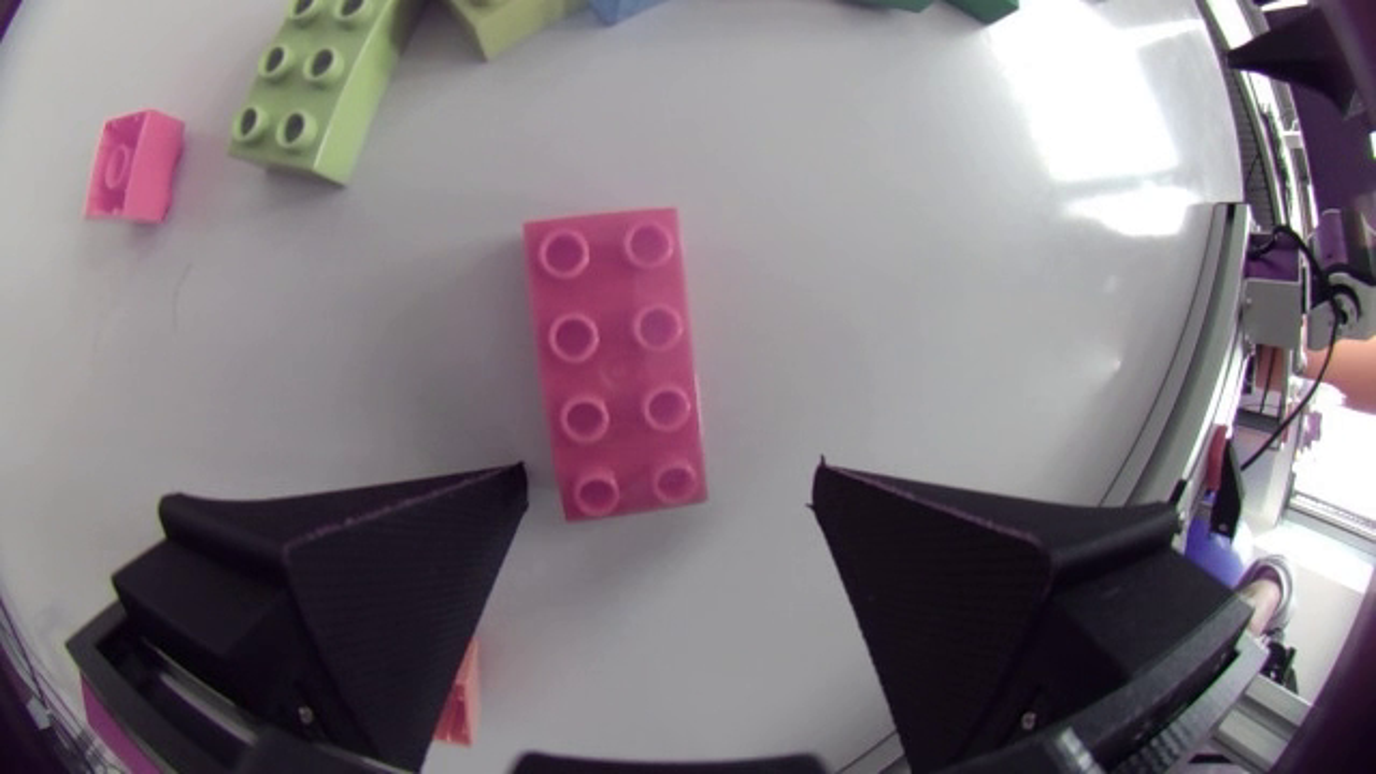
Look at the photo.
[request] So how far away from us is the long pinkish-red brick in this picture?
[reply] 9.4 centimetres
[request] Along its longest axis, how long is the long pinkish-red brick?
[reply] 6.0 centimetres
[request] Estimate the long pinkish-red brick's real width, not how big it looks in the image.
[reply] 3.0 centimetres
